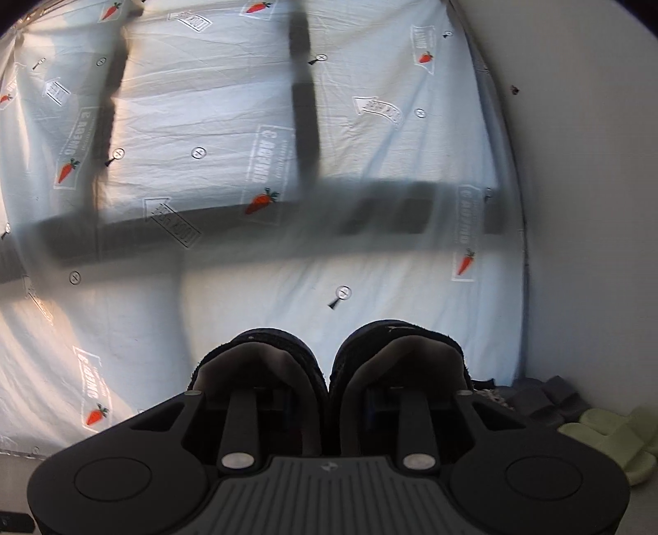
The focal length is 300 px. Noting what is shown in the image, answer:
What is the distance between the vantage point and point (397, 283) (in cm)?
64.5

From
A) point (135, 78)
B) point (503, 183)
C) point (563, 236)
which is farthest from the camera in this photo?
point (503, 183)

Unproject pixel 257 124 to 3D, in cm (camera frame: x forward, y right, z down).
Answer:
(56.7, -14.9, -37.0)

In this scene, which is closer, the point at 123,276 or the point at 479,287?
the point at 123,276

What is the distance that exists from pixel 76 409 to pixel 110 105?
2.339ft

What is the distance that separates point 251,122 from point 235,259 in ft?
0.985

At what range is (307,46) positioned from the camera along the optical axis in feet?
1.852

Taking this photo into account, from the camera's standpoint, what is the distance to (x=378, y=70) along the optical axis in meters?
0.609

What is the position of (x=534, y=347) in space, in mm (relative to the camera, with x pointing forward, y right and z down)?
(740, 597, 141)

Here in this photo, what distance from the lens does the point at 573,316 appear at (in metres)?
0.601

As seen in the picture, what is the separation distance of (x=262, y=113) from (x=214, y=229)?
276 mm

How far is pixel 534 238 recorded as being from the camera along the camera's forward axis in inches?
27.82

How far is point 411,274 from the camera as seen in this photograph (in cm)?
64.6

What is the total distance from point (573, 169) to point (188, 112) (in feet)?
2.968

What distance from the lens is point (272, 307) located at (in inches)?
23.17

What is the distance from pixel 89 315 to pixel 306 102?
651 mm

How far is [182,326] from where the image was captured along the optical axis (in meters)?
0.551

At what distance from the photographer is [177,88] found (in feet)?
1.684

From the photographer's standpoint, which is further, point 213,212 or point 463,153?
point 463,153

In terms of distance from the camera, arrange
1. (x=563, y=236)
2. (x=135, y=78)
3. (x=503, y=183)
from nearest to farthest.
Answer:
(x=135, y=78)
(x=563, y=236)
(x=503, y=183)

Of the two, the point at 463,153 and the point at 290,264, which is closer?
the point at 290,264

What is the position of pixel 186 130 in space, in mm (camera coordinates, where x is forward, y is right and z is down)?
(532, -299, -356)

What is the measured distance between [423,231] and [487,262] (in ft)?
0.624
